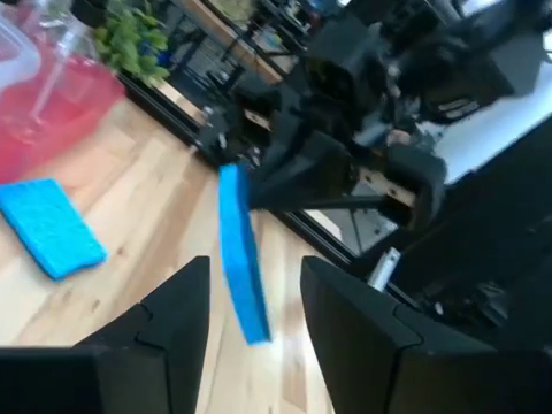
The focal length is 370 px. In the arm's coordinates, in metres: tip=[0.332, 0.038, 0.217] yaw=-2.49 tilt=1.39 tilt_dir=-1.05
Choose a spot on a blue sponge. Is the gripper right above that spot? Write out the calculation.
Blue sponge: pixel (46, 223)
Going straight down, the gripper lands: below the picture
Offset right in the picture ≈ -0.075 m
Offset up in the picture ≈ 0.204 m
Picture right, in the arm's axes = (cos(yaw), sin(yaw)) = (cos(-2.49), sin(-2.49)) = (-0.795, -0.606)
Picture up, in the arm's axes = (-sin(yaw), cos(yaw)) = (0.606, -0.795)
Move = offset right × picture right + offset up × picture up = -0.075 × (-0.795, -0.606) + 0.204 × (0.606, -0.795) = (0.183, -0.117) m
Goal = tip + move = (0.332, 0.038) + (0.183, -0.117) = (0.515, -0.079) m
Length of the move = √(0.183² + (-0.117)²) = 0.217 m
Lined up (within 0.02 m)? 0.217 ≥ 0.02, so no
